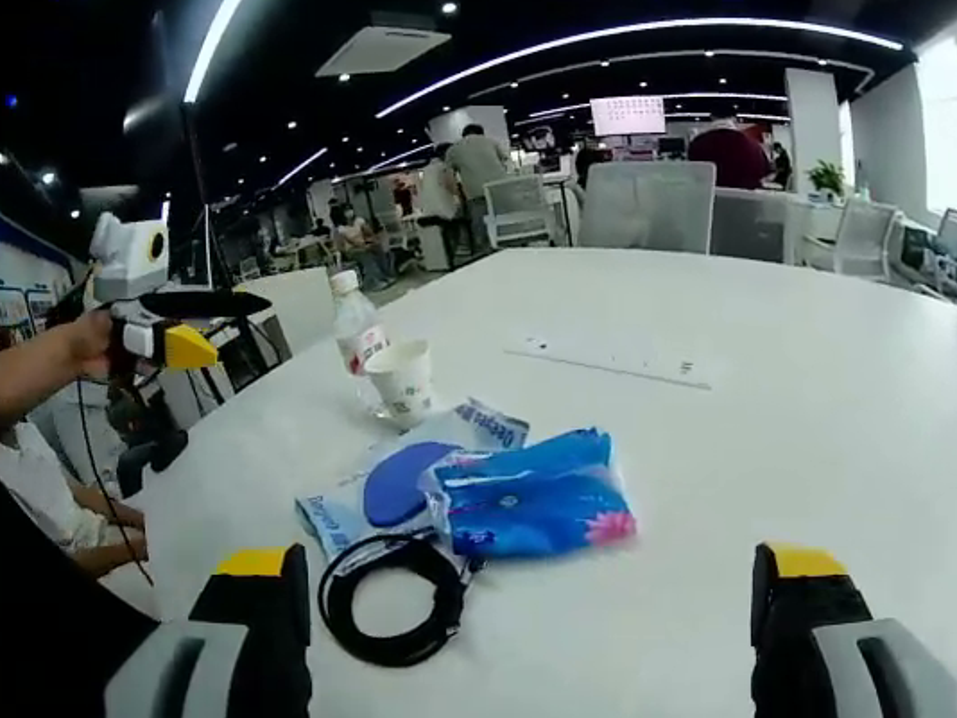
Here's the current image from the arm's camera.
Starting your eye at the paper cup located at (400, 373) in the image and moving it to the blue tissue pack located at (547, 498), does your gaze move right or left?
right

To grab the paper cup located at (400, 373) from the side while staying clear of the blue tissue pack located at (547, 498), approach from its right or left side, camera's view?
left

